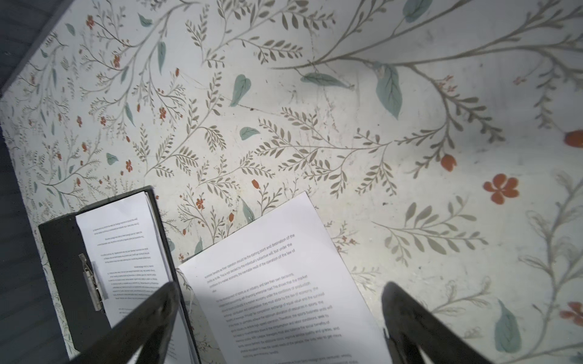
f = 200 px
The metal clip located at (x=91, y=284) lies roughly 17.6in from the fingertips.
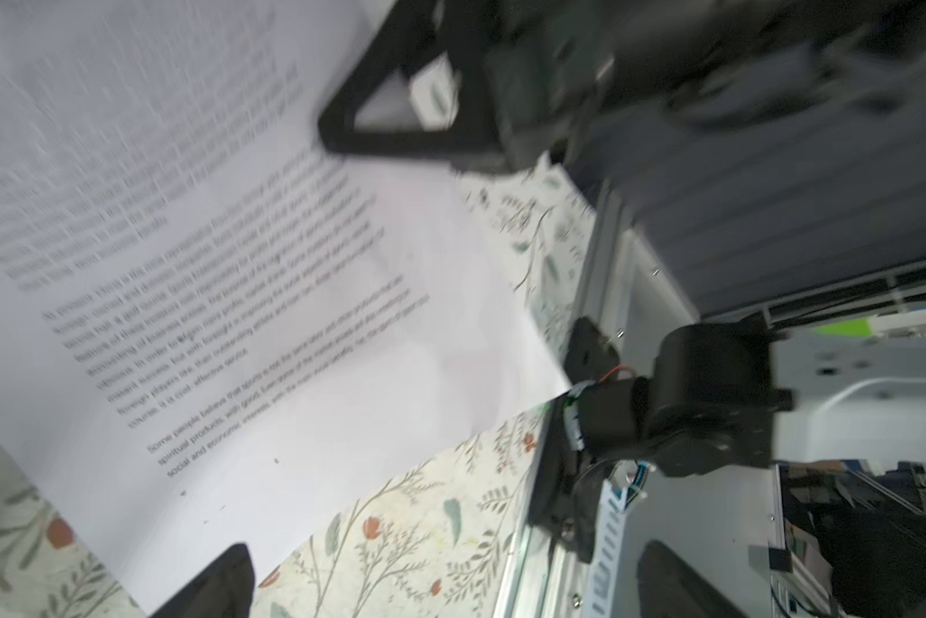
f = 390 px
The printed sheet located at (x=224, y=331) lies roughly 5.6in from the fingertips.
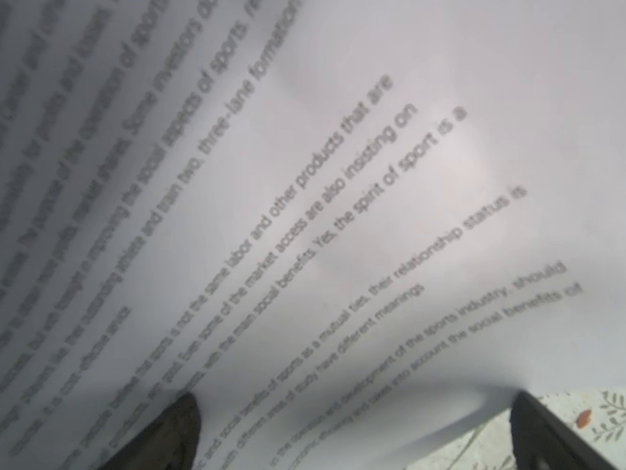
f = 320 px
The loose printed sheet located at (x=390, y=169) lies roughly 2.7in from the fingertips.
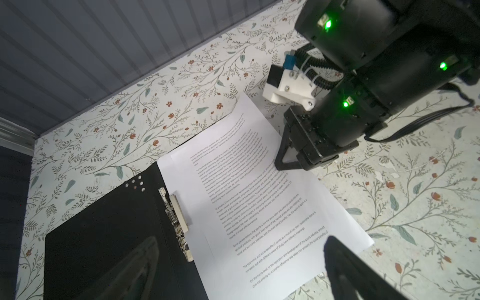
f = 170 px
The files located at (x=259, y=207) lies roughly 8.0in from the fingertips.
